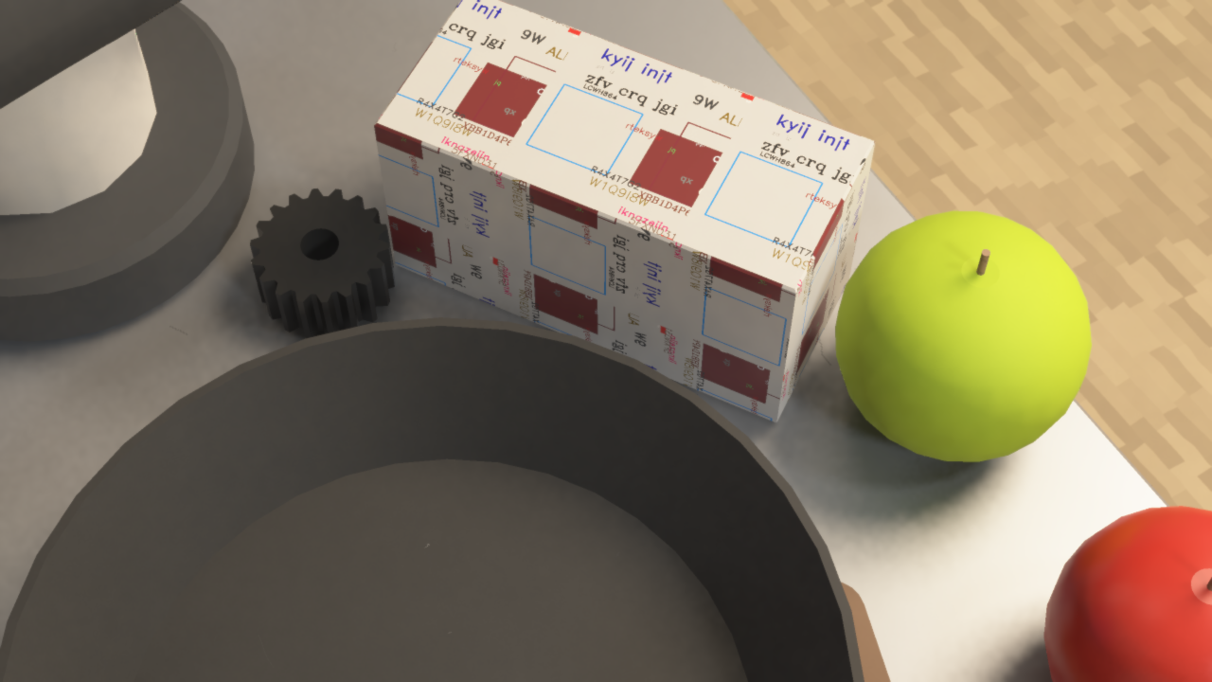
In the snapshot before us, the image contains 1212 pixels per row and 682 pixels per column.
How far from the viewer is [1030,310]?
588 mm

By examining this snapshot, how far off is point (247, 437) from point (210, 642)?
0.206 feet

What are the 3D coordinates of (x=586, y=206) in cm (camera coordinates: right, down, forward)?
(-0.6, -4.0, 59.7)

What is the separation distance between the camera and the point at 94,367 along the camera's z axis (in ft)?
2.159

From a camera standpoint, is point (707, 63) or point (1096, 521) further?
point (707, 63)

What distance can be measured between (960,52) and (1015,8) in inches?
3.01

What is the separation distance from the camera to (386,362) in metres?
0.615

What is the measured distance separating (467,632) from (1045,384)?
7.39 inches

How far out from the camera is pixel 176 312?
0.669 metres

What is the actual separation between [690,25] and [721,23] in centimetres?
1.1

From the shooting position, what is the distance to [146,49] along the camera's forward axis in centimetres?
68.4

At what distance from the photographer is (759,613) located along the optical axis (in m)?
0.591

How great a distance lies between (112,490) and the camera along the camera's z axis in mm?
586

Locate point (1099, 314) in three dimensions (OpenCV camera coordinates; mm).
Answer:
(414, -23, 1677)

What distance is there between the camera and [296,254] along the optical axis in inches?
25.76

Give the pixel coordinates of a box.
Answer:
[622, 201]

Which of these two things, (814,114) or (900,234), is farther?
(814,114)
